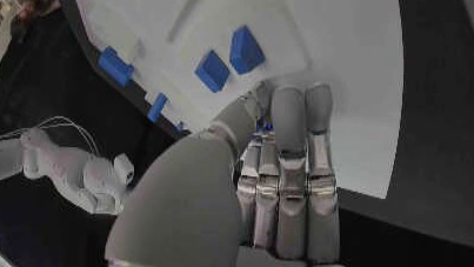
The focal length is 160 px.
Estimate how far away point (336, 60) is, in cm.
6.8
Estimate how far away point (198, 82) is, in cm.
17.0
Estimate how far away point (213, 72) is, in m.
0.106
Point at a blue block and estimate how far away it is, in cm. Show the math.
Position in the image: (247, 54)
Edges: (233, 34), (253, 69)
Size in the image = √((253 − 233)² + (69 − 34)²) = 40 px
True size ≈ 1.9 cm
Depth = focal length × true size ÷ size in the image = 160 × 1.9 ÷ 40 = 7.6 cm
